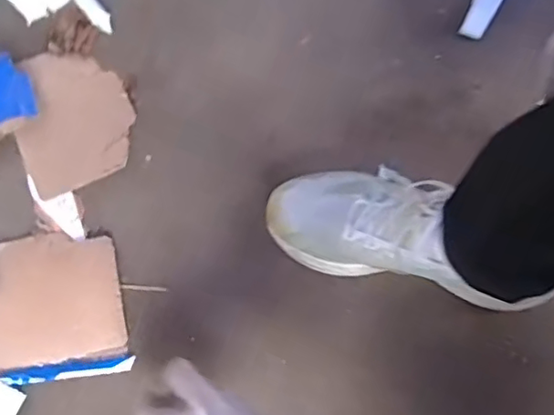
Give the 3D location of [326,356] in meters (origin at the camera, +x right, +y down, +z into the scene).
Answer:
(0.050, 0.158, 0.627)

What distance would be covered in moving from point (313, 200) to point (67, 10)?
363mm

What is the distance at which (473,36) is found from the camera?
0.730 metres

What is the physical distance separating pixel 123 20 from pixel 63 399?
1.430 feet

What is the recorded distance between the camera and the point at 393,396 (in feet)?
2.040

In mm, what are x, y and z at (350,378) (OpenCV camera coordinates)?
(75, 180, 623)

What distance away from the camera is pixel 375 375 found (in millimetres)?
628

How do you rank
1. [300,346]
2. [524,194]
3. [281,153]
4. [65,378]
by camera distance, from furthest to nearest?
[281,153] > [300,346] > [65,378] > [524,194]

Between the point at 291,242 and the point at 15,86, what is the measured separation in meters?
0.349

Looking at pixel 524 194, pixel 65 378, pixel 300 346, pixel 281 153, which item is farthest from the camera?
pixel 281 153

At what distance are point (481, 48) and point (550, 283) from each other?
0.324 m

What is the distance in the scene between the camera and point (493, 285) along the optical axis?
1.732 ft

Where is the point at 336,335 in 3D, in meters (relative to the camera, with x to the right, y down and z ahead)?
(0.061, 0.137, 0.636)

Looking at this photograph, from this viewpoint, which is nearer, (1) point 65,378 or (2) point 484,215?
(2) point 484,215

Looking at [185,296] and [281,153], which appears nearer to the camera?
[185,296]

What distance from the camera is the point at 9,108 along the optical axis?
2.022 feet

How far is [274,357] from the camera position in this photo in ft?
2.032

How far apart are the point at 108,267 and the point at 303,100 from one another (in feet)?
0.983

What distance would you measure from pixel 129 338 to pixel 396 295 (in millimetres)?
291

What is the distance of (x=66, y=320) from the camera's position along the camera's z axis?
1.933 feet

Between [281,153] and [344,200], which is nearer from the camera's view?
[344,200]

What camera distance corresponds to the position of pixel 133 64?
677 mm

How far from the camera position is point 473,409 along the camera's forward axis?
24.69 inches
